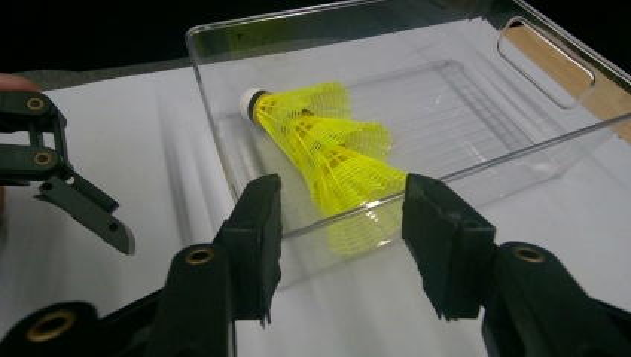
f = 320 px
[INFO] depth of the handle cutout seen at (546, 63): 33 cm
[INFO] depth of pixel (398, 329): 19 cm
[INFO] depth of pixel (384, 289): 20 cm
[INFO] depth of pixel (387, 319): 19 cm
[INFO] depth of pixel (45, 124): 13 cm
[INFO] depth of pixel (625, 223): 24 cm
